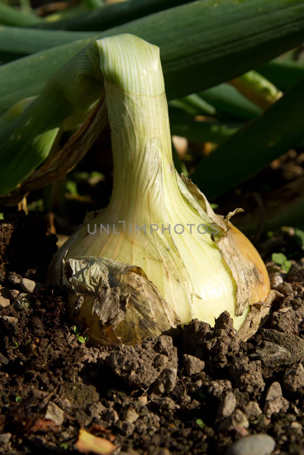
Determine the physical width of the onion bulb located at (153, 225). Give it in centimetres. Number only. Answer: 7.8
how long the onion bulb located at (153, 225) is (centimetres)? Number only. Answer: 12.1
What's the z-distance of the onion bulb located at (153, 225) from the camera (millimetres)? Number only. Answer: 281
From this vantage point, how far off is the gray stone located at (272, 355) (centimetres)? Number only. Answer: 27.2
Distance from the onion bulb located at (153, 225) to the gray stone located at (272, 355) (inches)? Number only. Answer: 2.8
